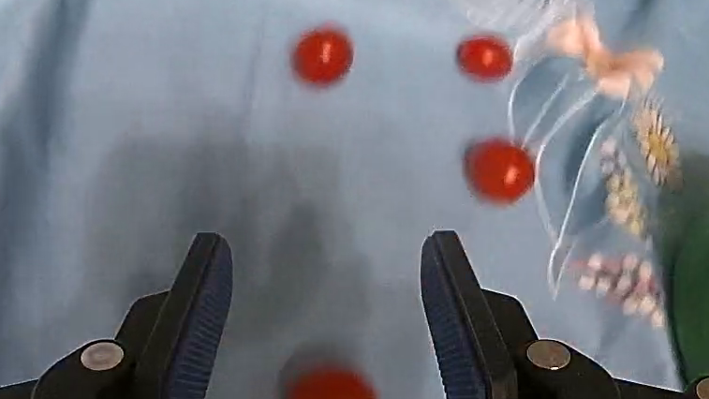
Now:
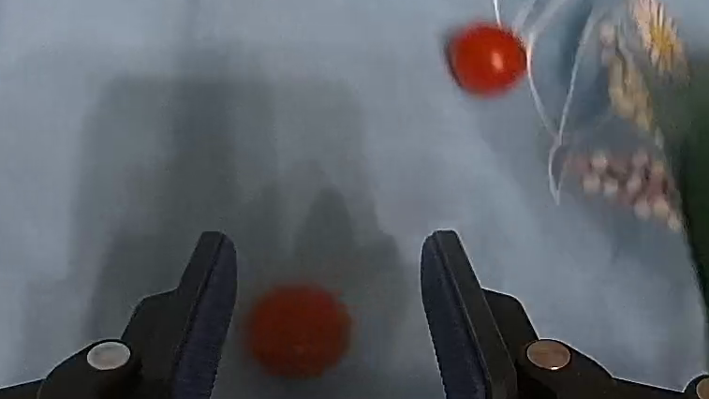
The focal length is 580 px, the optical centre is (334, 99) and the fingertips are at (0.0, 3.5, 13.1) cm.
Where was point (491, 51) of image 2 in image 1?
[506, 167]
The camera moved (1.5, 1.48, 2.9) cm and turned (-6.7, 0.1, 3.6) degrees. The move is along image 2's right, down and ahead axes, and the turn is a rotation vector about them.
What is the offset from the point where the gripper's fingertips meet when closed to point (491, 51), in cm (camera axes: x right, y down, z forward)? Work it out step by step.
In image 1: (506, 167)
Lens distortion: too large to triangulate
Estimated depth ≈ 22.7 cm
Right of the camera ≈ 6.3 cm
Down from the camera ≈ -1.9 cm
Offset = (right, down, depth) − fingertips = (6.3, -1.9, 22.7) − (0.0, 3.5, 13.1) = (6.3, -5.4, 9.6) cm
Would closing now pinch that exact spot? no
